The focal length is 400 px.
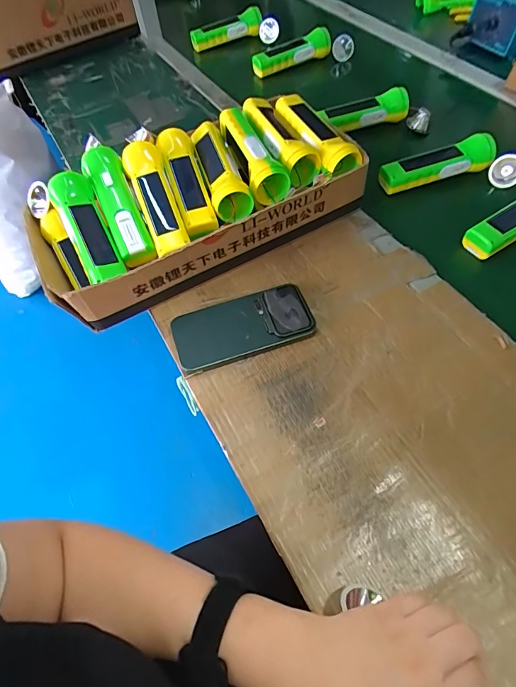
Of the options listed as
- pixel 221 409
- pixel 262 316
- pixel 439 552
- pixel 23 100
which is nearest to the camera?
pixel 439 552

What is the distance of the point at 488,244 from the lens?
50.1 cm

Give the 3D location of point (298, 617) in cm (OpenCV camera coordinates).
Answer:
(2.8, 18.6, 26.8)

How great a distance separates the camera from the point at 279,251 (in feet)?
1.785

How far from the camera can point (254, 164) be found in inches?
20.06

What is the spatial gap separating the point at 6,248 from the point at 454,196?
1.339 m

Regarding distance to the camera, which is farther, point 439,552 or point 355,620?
point 439,552

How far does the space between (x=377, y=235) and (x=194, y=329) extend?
0.285 m

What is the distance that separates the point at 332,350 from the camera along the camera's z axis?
0.459 meters

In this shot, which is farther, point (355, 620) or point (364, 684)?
point (355, 620)

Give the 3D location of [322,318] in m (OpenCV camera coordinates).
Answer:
(0.079, -0.031, 0.483)

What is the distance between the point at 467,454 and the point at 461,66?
82.7 cm

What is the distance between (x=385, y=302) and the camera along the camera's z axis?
0.488 meters

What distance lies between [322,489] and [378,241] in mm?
342

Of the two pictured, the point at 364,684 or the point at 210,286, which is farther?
the point at 210,286

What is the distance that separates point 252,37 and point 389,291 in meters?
0.794

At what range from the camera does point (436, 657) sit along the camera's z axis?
25.4 centimetres

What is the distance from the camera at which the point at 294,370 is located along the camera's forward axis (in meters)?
0.446

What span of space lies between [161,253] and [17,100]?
118.4 centimetres

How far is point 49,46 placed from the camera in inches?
33.82

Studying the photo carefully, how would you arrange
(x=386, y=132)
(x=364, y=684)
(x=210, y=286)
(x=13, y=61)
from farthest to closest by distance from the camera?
(x=13, y=61) → (x=386, y=132) → (x=210, y=286) → (x=364, y=684)

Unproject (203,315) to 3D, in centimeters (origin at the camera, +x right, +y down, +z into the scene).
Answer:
(-6.7, -3.4, 48.6)

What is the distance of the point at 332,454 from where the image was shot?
0.393 m
